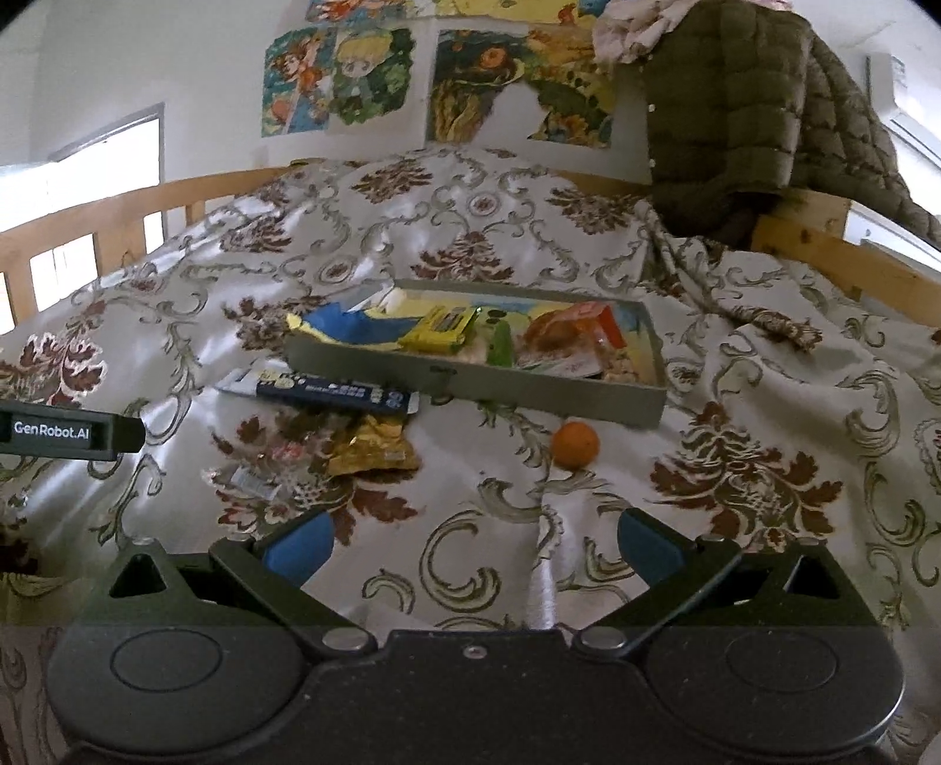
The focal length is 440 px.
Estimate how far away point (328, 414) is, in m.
0.34
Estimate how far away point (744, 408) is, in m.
0.34
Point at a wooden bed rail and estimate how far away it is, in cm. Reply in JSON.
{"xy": [836, 253], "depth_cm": 43.7}
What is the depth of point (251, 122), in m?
1.08
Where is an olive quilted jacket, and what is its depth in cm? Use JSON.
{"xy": [753, 118], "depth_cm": 54.2}
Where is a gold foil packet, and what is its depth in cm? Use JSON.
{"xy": [374, 451], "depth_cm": 31.1}
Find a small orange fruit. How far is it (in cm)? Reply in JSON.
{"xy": [575, 445], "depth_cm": 30.5}
